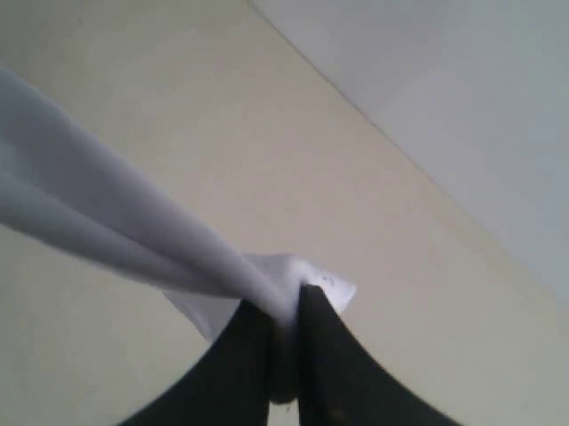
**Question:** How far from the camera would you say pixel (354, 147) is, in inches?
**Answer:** It's 24.1 inches away.

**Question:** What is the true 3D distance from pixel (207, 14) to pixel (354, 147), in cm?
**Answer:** About 29.6 centimetres, straight-line.

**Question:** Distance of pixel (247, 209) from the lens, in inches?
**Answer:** That's 20.7 inches.

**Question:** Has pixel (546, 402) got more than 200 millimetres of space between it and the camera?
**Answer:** Yes

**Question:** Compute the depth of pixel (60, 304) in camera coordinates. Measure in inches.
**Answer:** Looks like 16.9 inches.

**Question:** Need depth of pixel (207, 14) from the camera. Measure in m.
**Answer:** Close to 0.647 metres.

